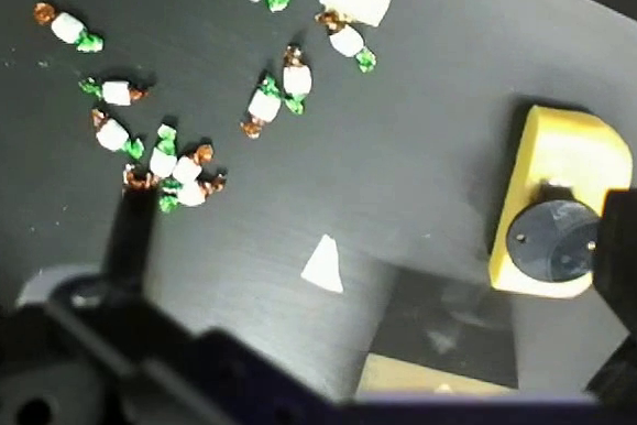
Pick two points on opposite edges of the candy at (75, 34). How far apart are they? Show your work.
True size ≈ 6.3 cm
Opposite edges: (35, 4), (98, 51)
Size in the image = √((98 - 35)² + (51 - 4)²) = 79 px
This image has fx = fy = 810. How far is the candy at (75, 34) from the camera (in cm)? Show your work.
Depth = focal length · true size / size in the image = 810 · 6.3 / 79 = 64.6 cm
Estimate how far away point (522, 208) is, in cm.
62.6
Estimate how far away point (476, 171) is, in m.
0.669
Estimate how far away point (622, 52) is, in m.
0.617
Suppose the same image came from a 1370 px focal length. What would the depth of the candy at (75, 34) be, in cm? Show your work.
Depth = focal length · true size / size in the image = 1370 · 6.3 / 79 = 109.3 cm
